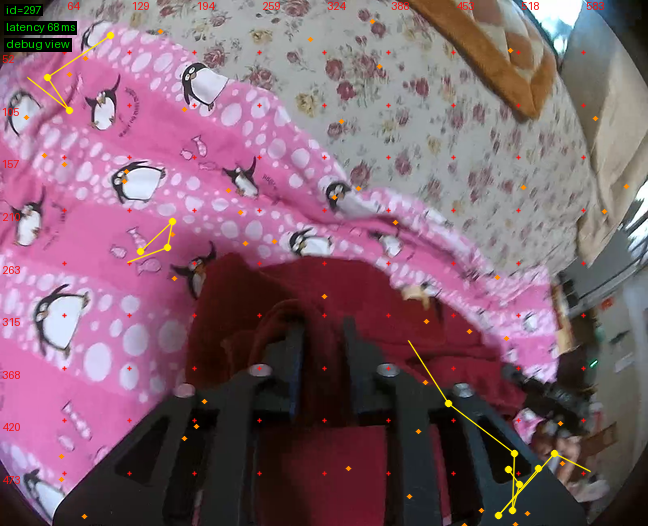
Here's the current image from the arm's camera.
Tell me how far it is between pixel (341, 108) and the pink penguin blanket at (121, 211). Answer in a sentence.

The estimated distance from the pink penguin blanket at (121, 211) to pixel (341, 108) is 23.9 centimeters.

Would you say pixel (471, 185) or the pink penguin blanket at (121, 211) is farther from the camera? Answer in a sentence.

Of the pair pixel (471, 185) and the pink penguin blanket at (121, 211), the one farther out is pixel (471, 185).

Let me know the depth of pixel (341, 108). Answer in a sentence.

The range from the camera to pixel (341, 108) is 23.3 centimeters.

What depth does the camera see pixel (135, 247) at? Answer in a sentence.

From the lens, pixel (135, 247) is about 14.8 centimeters away.

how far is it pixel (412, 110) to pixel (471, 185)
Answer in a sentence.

A straight line from pixel (412, 110) to pixel (471, 185) would be 15.6 centimeters long.

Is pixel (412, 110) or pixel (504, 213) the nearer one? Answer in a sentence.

Between pixel (412, 110) and pixel (504, 213), the one more in the foreground is pixel (412, 110).

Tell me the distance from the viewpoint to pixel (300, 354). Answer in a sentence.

From the viewpoint of this photo, pixel (300, 354) is 8.8 centimeters away.

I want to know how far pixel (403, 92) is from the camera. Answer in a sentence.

Pixel (403, 92) is at a depth of 23.4 centimeters.

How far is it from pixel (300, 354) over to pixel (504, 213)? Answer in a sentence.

As the crow flies, pixel (300, 354) to pixel (504, 213) is 47.4 centimeters.

